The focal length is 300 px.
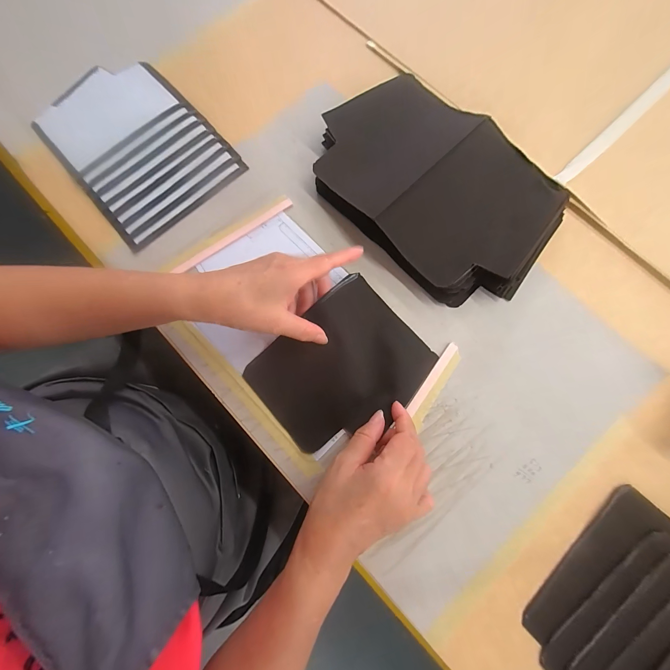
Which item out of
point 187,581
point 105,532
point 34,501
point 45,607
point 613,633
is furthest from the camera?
point 613,633

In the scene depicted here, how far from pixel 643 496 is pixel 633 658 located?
13.6 centimetres

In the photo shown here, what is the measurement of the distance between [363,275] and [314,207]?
0.110 m

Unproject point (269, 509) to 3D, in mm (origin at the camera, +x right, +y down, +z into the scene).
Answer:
(-88, 236, 398)

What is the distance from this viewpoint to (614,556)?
0.284m

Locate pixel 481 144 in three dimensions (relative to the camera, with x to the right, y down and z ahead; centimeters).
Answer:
(15.7, -20.4, 31.6)

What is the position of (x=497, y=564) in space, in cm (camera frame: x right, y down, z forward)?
(15.7, 22.1, 28.4)

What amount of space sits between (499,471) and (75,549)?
348 mm

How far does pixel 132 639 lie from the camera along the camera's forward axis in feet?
0.579

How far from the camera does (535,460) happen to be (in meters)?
0.305

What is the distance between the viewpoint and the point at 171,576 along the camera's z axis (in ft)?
0.723

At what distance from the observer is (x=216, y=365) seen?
1.062ft

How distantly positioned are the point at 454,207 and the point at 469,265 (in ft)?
0.210

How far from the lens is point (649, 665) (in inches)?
10.18

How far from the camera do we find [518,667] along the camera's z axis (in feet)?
0.883

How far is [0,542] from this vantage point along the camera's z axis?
148mm

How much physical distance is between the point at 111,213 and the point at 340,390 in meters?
0.345

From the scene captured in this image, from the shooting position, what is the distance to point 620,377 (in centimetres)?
31.6

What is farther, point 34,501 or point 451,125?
point 451,125

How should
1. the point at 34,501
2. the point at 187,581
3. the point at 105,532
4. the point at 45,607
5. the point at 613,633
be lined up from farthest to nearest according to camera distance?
the point at 613,633, the point at 187,581, the point at 105,532, the point at 34,501, the point at 45,607

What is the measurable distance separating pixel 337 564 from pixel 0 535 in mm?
207

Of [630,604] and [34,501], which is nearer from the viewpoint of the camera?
[34,501]

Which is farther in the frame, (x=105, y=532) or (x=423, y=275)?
(x=423, y=275)
